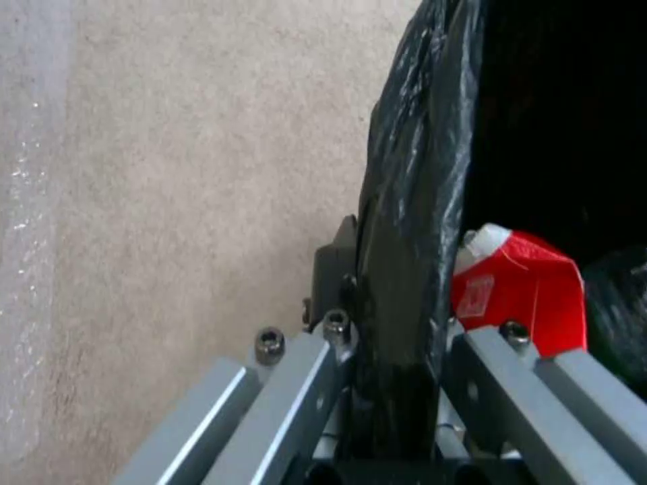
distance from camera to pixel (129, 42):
15.4 in
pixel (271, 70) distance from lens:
16.2 in
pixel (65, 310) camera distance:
12.3 in
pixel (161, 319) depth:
12.7 in
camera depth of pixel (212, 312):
13.0 in
